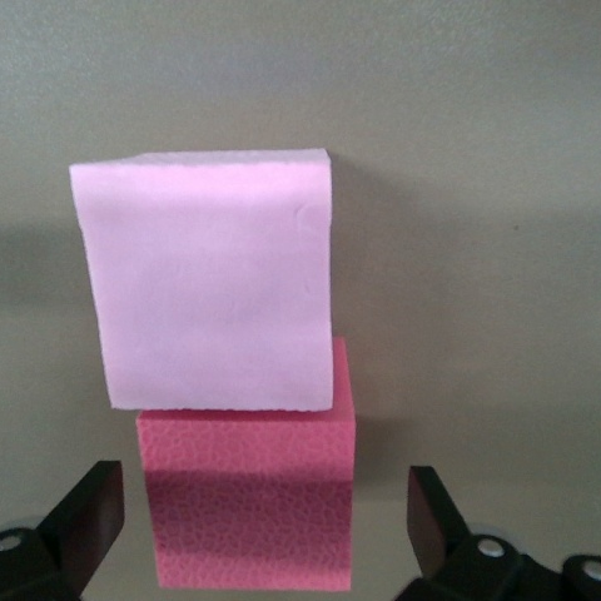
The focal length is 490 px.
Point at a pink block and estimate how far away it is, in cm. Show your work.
Pixel: (249, 488)
Endpoints: (148, 490), (353, 462)
Apparent size = sqrt((353 - 148)^2 + (490 - 462)^2) = 207 px
Physical size: about 5.8 cm
Depth = focal length * physical size / apparent size = 490 * 5.8 / 207 = 13.7 cm
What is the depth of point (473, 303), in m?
0.176
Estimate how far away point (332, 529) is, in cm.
13.8
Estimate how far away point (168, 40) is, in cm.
15.0
